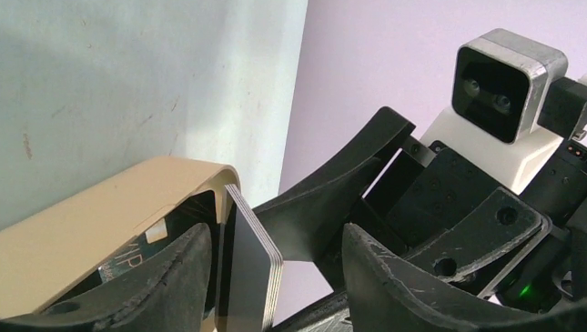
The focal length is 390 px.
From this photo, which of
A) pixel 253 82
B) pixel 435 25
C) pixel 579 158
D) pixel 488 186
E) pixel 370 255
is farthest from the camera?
pixel 435 25

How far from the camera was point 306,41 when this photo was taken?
60.5 centimetres

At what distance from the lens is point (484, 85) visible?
19.0 centimetres

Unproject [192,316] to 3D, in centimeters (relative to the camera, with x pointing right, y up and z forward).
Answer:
(-3.0, -4.4, 11.1)

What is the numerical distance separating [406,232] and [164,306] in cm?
14.7

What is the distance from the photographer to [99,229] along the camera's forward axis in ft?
0.378

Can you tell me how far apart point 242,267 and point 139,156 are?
85 millimetres

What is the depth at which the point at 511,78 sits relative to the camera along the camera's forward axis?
0.176m

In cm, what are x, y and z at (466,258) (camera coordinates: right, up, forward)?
(6.9, -3.7, 15.7)

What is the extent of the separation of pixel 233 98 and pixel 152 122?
12.1 cm

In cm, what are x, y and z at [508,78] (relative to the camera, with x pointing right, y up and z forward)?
(9.5, 3.9, 17.8)

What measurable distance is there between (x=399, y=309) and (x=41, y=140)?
4.93 inches

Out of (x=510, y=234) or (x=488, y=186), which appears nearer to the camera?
(x=510, y=234)

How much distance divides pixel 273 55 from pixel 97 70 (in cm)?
27.6

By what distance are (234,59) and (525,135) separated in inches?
8.00

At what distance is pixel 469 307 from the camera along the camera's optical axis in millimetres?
71

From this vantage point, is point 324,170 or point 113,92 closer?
point 113,92

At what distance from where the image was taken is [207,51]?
252 mm

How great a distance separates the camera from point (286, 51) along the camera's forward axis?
1.522 feet

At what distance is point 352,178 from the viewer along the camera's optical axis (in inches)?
8.15

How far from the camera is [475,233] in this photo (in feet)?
0.529

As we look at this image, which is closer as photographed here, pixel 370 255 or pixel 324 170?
pixel 370 255

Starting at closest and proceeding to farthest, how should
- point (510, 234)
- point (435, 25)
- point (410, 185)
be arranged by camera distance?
point (510, 234) < point (410, 185) < point (435, 25)
